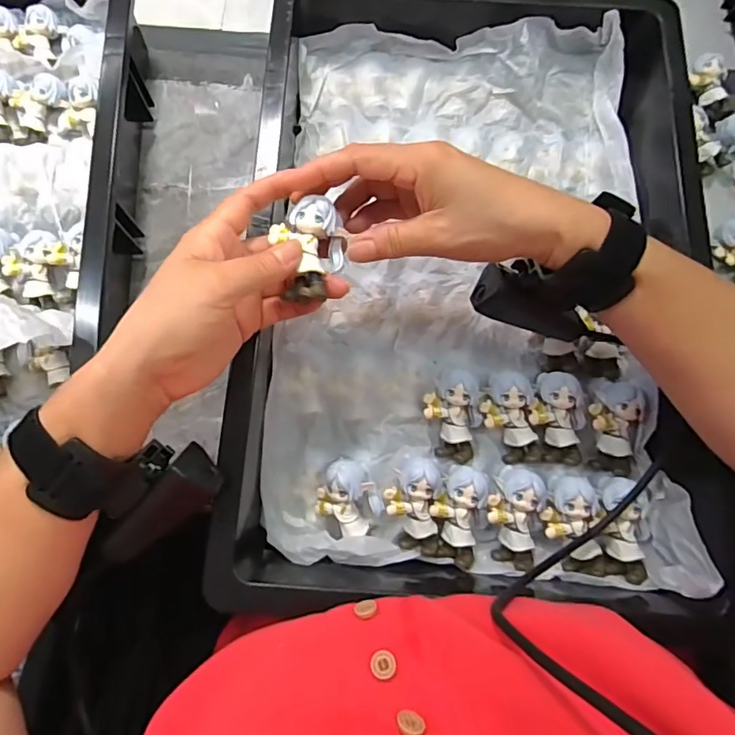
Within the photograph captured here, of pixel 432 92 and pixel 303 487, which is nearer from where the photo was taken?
pixel 303 487

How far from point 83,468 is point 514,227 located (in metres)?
0.240

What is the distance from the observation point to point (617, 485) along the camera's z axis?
35.4 cm

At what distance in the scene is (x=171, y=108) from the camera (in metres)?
0.414

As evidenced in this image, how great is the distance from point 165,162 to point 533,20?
313mm

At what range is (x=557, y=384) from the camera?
35.9cm

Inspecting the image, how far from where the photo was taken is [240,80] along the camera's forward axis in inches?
16.67

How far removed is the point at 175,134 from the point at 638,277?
370 mm

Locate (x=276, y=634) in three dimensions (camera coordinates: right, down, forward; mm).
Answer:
(-46, 130, 268)

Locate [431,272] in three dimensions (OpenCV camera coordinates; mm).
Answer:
(47, -74, 386)

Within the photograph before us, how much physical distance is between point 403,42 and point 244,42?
150mm

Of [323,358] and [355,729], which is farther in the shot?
[323,358]

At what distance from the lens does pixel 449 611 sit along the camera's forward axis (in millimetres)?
262

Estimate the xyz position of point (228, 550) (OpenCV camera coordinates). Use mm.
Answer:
(-79, 100, 295)

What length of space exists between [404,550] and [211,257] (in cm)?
22.7

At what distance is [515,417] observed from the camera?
0.360 meters

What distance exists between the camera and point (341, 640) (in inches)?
10.24

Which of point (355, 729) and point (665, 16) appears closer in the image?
point (355, 729)

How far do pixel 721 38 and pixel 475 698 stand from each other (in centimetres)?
54.9

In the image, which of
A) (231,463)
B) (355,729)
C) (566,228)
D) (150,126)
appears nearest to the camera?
(355,729)

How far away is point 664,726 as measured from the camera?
197mm

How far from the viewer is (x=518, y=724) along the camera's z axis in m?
0.212

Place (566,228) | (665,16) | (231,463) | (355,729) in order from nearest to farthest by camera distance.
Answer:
(355,729)
(566,228)
(231,463)
(665,16)
